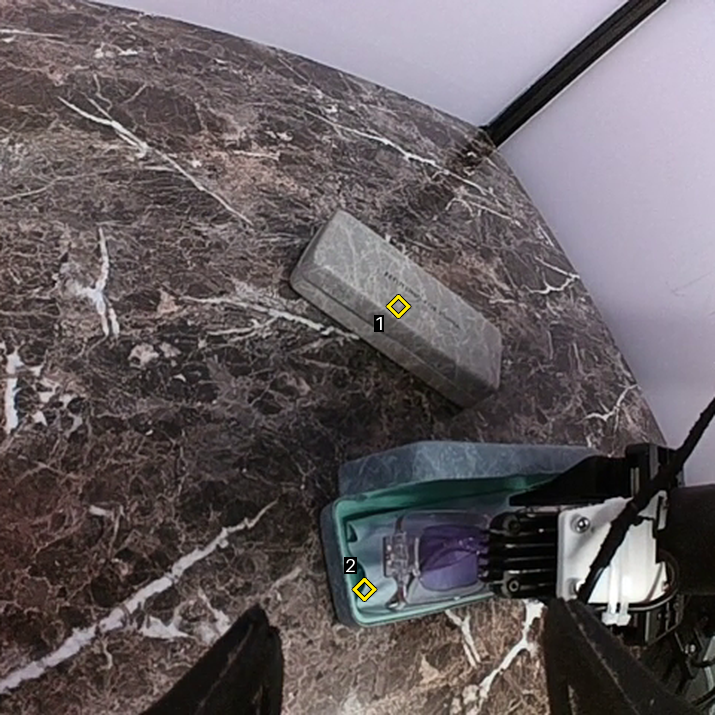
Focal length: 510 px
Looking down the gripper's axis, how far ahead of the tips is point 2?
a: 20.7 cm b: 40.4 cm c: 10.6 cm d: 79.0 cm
c: 10.6 cm
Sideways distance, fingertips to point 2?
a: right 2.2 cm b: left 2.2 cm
b: left 2.2 cm
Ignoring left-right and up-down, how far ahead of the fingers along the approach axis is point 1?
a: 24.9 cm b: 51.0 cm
a: 24.9 cm
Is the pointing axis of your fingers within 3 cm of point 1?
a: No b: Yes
b: Yes
